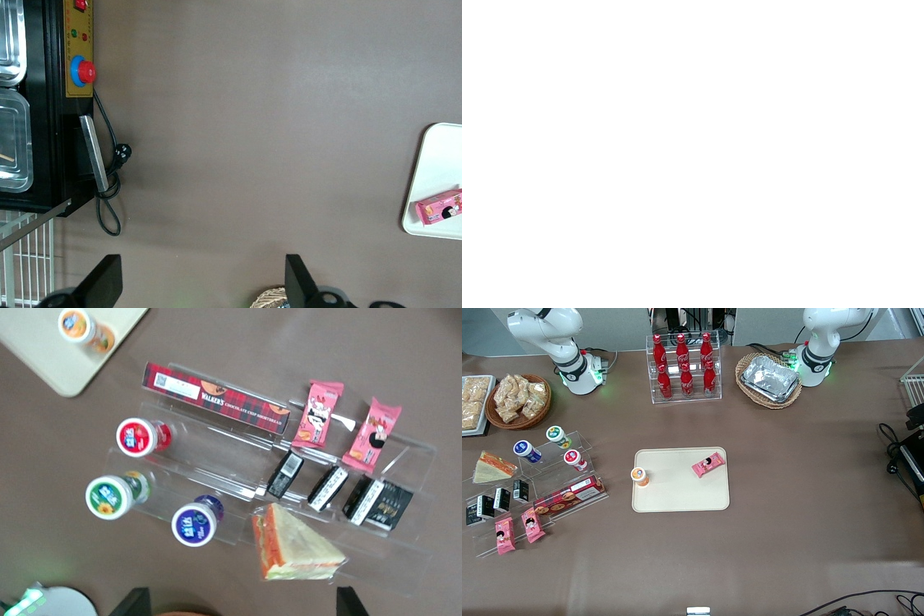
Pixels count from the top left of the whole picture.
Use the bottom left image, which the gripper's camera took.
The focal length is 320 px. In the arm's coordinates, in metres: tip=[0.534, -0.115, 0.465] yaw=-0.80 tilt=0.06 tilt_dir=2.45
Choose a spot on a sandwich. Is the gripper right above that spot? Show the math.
Sandwich: pixel (294, 544)
Going straight down, the gripper lands at: (273, 487)
Gap right in the image ≈ 0.030 m
Gap up in the image ≈ -0.064 m
Image right, in the arm's axes = (cos(yaw), sin(yaw)) = (cos(-0.80), sin(-0.80)) = (0.697, -0.717)
Image up, in the arm's axes = (-sin(yaw), cos(yaw)) = (0.717, 0.697)
Move = gap right × image right + gap up × image up = 0.030 × (0.697, -0.717) + (-0.064) × (0.717, 0.697) = (-0.025, -0.066) m
New position = tip + move = (0.534, -0.115) + (-0.025, -0.066) = (0.509, -0.181) m
Distance to move = √((-0.025)² + (-0.066)²) = 0.071 m
Lined up (within 0.02 m)? 0.071 ≥ 0.02, so no
